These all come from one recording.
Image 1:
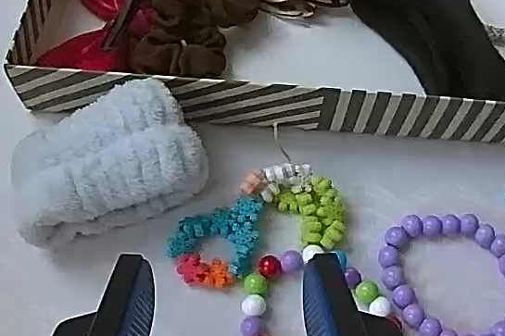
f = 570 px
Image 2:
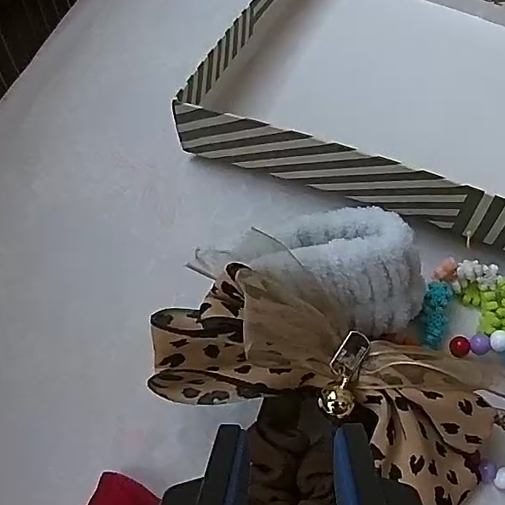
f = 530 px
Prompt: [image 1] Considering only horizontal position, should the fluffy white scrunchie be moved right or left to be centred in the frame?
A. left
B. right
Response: B

